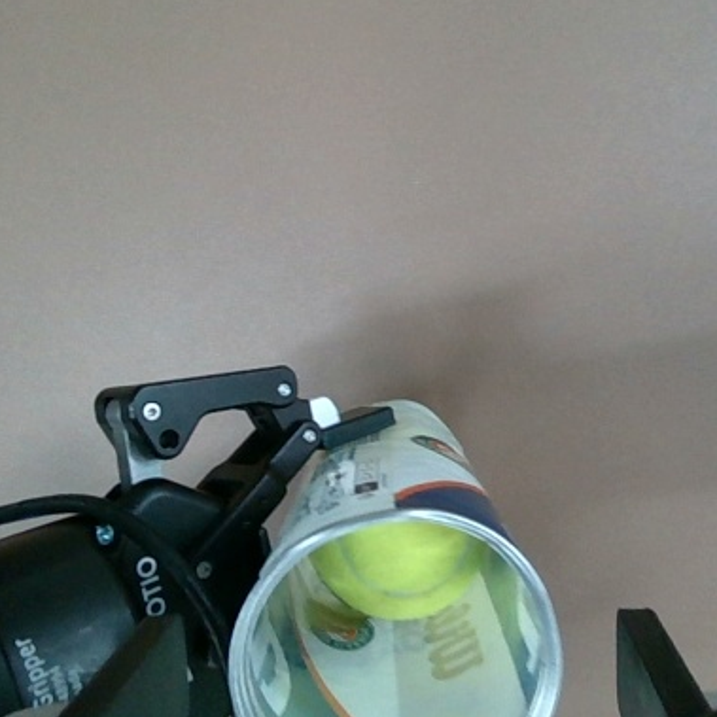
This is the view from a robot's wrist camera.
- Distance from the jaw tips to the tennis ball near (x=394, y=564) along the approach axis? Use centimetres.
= 6.1
